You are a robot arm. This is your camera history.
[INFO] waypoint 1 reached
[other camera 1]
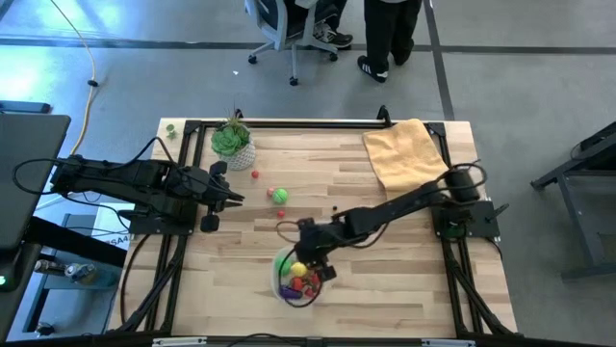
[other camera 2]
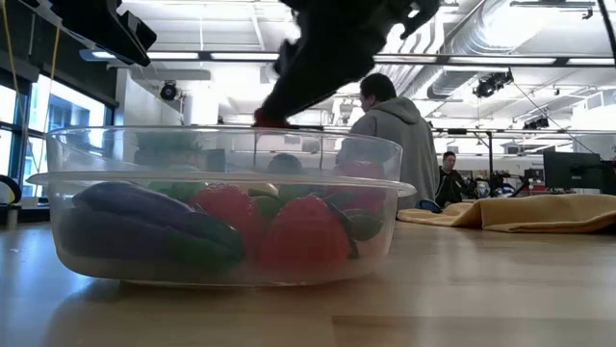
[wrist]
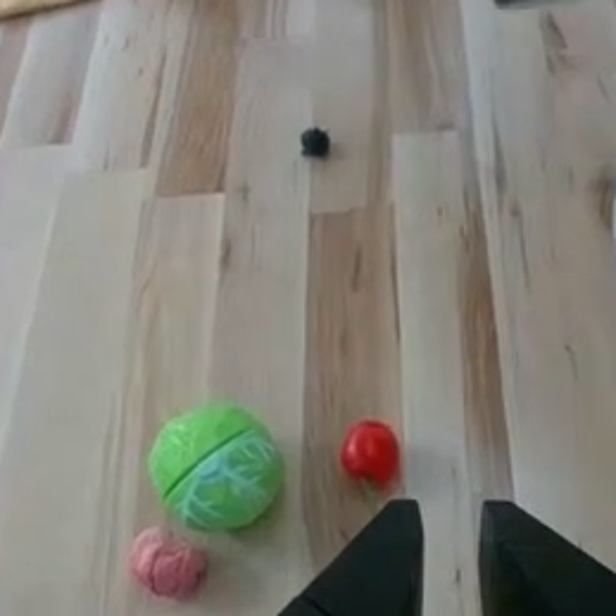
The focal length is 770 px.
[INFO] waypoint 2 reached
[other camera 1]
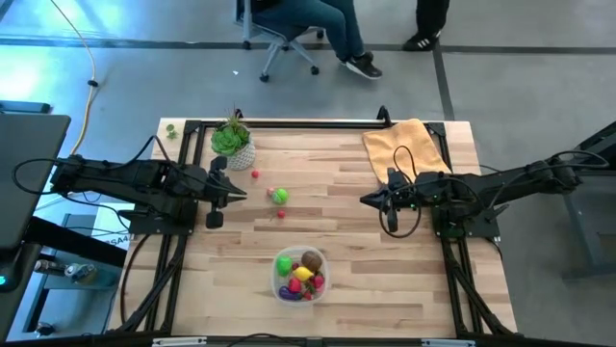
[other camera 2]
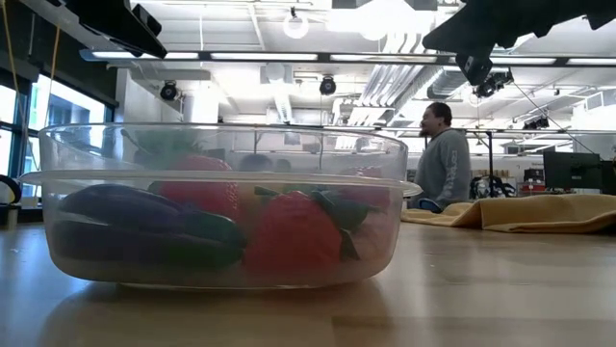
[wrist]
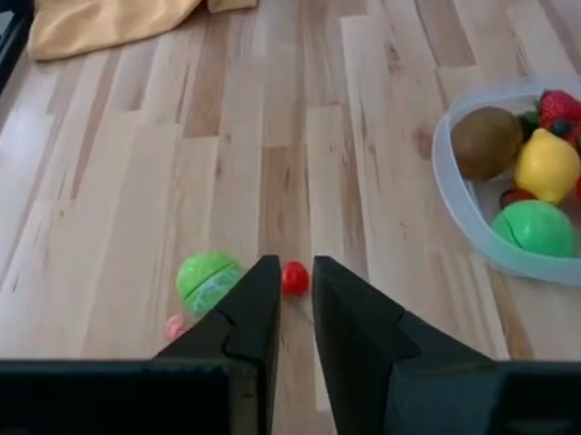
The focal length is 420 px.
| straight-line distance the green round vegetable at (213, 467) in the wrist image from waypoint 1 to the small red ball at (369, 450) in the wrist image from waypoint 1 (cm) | 6.0 |
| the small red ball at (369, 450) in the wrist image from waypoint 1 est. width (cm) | 2.4 |
